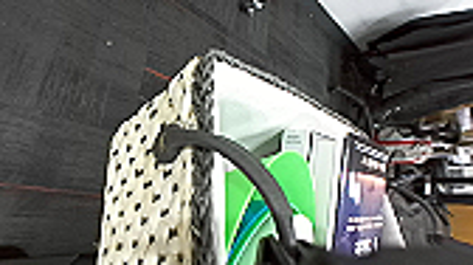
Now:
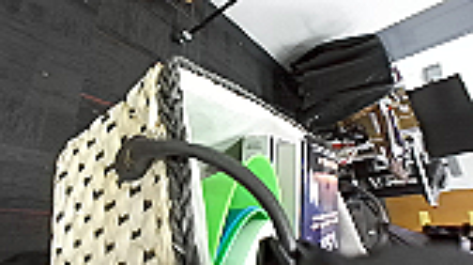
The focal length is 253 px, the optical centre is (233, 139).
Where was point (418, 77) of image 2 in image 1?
out of view
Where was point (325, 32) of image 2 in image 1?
[420, 4]
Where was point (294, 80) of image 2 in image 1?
[367, 62]
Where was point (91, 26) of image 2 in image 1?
out of view
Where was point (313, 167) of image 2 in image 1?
moved
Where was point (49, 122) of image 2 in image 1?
[111, 98]
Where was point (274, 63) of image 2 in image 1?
[347, 40]
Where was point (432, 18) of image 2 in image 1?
out of view
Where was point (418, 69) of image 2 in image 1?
out of view
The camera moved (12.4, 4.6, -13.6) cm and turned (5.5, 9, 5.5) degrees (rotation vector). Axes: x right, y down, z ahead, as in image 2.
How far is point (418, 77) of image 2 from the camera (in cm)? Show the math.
In image 1: out of view, so can't triangulate
Estimated depth: about 251.2 cm
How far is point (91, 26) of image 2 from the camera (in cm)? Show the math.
In image 1: out of view, so can't triangulate
Estimated depth: about 108.3 cm
